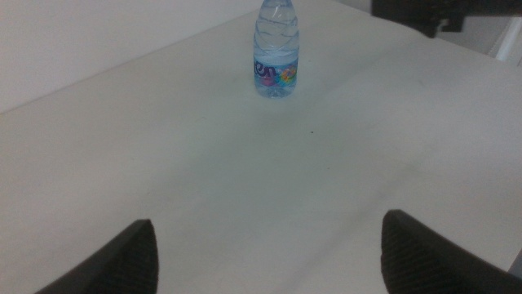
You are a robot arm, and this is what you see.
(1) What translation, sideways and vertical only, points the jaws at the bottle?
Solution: 0.018m to the right; 0.014m up.
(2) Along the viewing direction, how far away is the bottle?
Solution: 0.502m.
